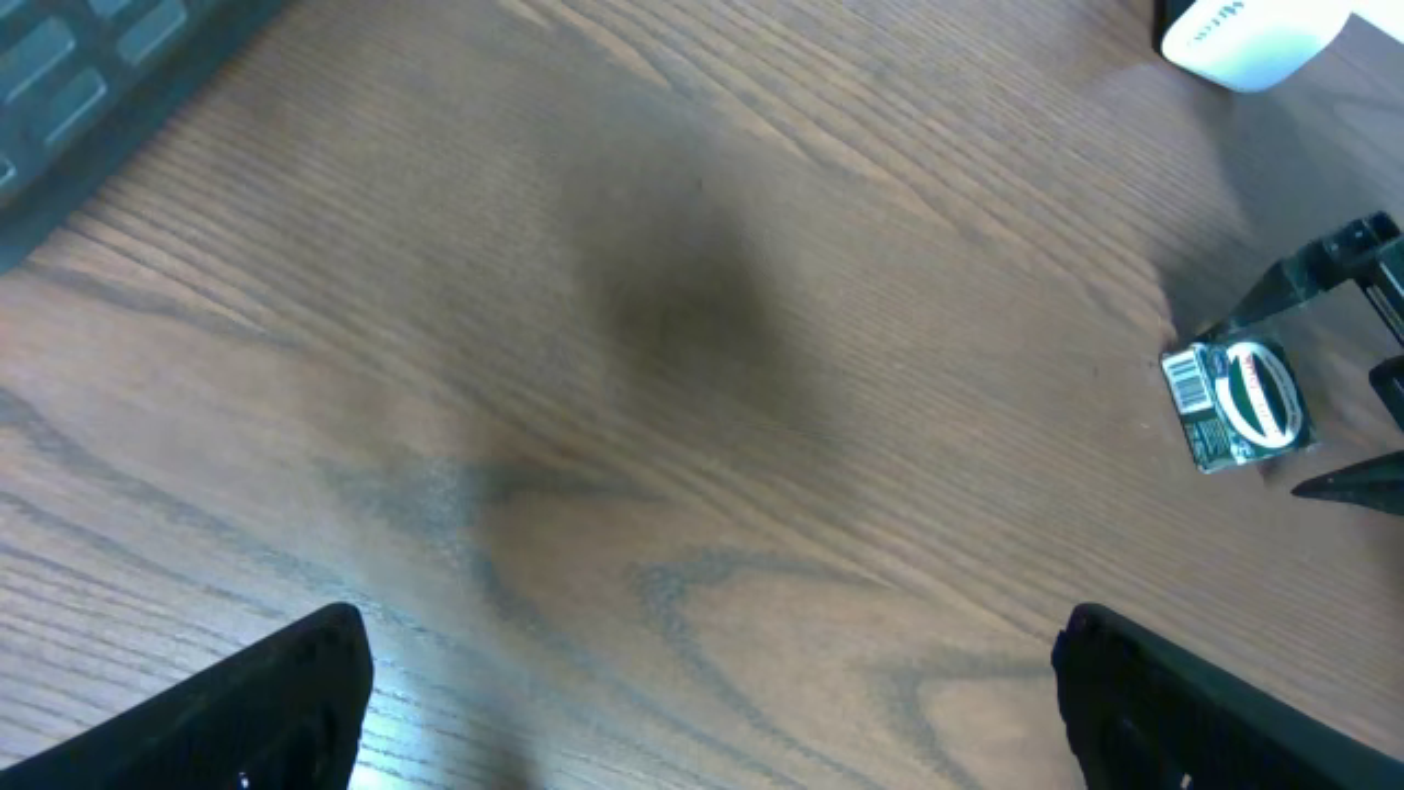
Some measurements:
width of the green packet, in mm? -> My estimate is 59 millimetres.
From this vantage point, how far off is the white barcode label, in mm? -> About 372 millimetres.
